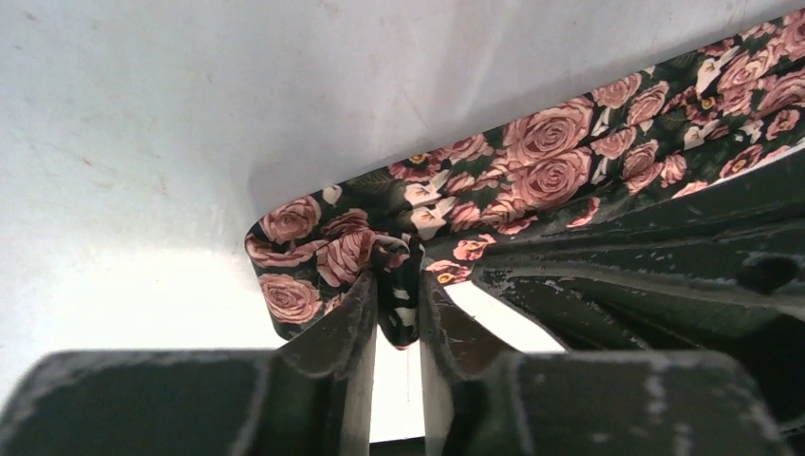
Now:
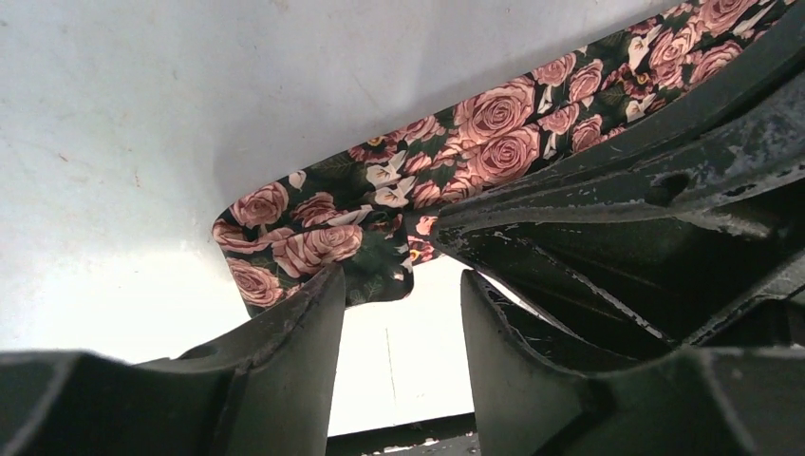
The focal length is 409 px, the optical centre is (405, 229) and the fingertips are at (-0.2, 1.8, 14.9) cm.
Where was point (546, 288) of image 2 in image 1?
[594, 341]
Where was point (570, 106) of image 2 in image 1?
[627, 130]
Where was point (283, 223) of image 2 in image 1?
[313, 238]
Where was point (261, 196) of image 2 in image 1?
[292, 210]
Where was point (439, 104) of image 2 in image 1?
[490, 122]
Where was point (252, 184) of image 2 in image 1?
[283, 197]
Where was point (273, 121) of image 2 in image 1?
[312, 132]
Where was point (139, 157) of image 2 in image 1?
[167, 164]
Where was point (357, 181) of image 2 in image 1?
[394, 199]
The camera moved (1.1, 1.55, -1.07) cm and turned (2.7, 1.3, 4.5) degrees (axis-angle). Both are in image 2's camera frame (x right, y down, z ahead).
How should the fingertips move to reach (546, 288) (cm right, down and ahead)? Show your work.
In image 1: (594, 341)
Lens distortion: small
Corrected for the turn = (594, 341) rotated by (-2.7, -1.3, -4.5) degrees = (594, 346)
Shift in y = 346 - 288 = 58 px
Pixels from centre = 346 - 229 = 117 px
Depth = (focal length * move down - pixels from centre * move ahead) / shift = (409 * 1.55 - 117 * (-1.07)) / 58 = (633.95 - (-125.19)) / 58 = 759.14 / 58 = 13.1 cm
Right of the camera = (x - centre x) * depth / focal length = (546 - 405) * 13.1 / 409 = 4.5 cm
Down from the camera = (y - centre y) * depth / focal length = (288 - 229) * 13.1 / 409 = 1.9 cm
Offset = (right, down, depth) - fingertips = (4.5, 1.9, 13.1) - (-0.2, 1.8, 14.9) = (4.7, 0.1, -1.8) cm
Between the fingers? maybe
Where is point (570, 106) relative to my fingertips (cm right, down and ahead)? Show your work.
In image 1: (627, 130)
Lens distortion: small
Corrected for the turn = (627, 130) rotated by (-2.7, -1.3, -4.5) degrees = (605, 135)
Shift in x = 605 - 570 = 35 px
Pixels from centre = 605 - 405 = 200 px
Depth = (focal length * move right - pixels from centre * move ahead) / shift = (409 * 1.1 - 200 * (-1.07)) / 35 = (449.9 - (-214)) / 35 = 663.9 / 35 = 19.0 cm
Right of the camera = (x - centre x) * depth / focal length = (570 - 405) * 19.0 / 409 = 7.7 cm
Down from the camera = (y - centre y) * depth / focal length = (106 - 229) * 19.0 / 409 = -5.7 cm
Offset = (right, down, depth) - fingertips = (7.7, -5.7, 19.0) - (-0.2, 1.8, 14.9) = (7.9, -7.5, 4.1) cm
Between the fingers? no
